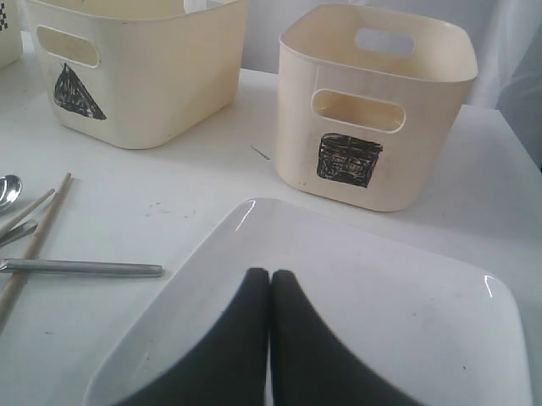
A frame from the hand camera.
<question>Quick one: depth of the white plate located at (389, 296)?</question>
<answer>0.334 m.</answer>
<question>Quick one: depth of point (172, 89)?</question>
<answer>0.461 m.</answer>
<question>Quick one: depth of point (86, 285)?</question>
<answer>0.316 m.</answer>
